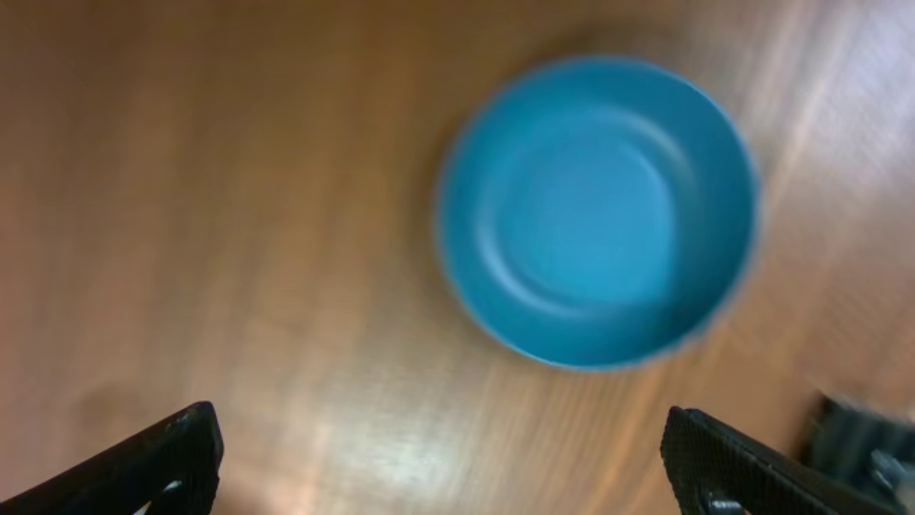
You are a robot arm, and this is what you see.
> Along the approach axis only, how far from the fingertips to the light blue bowl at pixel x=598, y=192? Roughly is fine.
0.25 m
> side-to-side offset of the light blue bowl from fingertips
Roughly is fine.
right: 0.10 m
